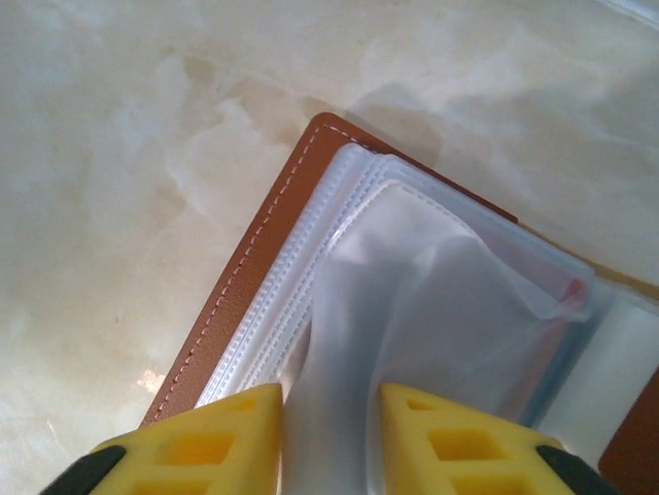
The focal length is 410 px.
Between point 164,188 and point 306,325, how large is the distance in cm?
5.7

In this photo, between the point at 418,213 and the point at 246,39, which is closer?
the point at 418,213

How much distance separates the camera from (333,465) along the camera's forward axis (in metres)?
0.085

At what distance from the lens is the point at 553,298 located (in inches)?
3.71

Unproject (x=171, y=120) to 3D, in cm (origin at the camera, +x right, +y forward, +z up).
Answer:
(-4.5, 11.4, 3.7)

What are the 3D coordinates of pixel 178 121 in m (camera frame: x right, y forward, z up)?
(-0.043, 0.114, 0.037)

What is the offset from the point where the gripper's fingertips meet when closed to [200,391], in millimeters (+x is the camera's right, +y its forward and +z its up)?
(-36, 17, -3)

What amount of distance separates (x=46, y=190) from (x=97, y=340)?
0.046m

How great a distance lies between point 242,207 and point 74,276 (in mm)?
53

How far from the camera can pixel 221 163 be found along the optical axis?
112 mm

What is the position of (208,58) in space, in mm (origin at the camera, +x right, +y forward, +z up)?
(-34, 114, 55)

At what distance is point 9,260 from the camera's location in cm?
11.7

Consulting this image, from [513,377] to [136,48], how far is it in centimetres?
13.3

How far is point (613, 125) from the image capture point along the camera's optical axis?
0.103 metres

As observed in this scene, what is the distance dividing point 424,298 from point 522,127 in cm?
5.4

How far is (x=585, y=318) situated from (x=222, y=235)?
94mm

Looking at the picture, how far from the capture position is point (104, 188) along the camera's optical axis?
0.378 ft

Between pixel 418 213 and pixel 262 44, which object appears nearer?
pixel 418 213

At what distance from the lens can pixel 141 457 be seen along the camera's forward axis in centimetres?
6.1

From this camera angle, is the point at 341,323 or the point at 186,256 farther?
the point at 186,256

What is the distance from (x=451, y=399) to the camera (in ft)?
0.299

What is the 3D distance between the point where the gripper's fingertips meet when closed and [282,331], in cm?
2.1

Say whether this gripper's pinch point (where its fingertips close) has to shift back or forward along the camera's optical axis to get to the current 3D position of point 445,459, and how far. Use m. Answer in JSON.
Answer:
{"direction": "back", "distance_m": 0.021}

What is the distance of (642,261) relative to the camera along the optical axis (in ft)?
0.334

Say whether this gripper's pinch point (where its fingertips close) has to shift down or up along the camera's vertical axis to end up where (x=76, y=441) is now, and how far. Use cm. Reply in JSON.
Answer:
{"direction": "down", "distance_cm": 1.9}
